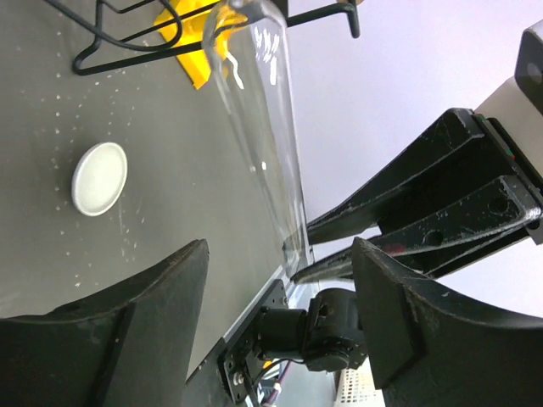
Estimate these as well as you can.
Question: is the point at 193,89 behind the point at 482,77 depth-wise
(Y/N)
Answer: N

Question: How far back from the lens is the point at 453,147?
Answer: 6.6in

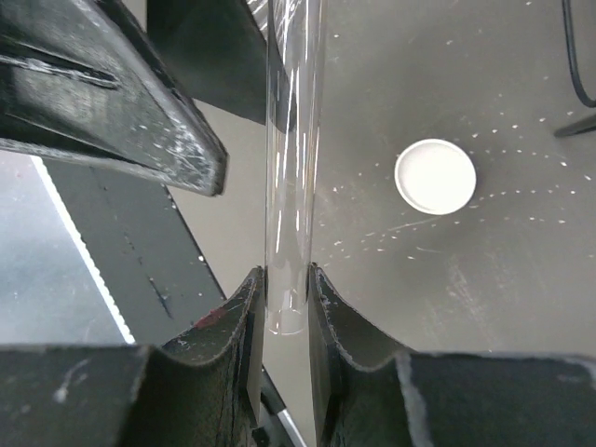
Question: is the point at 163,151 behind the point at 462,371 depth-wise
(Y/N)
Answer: Y

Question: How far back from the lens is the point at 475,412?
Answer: 1.2in

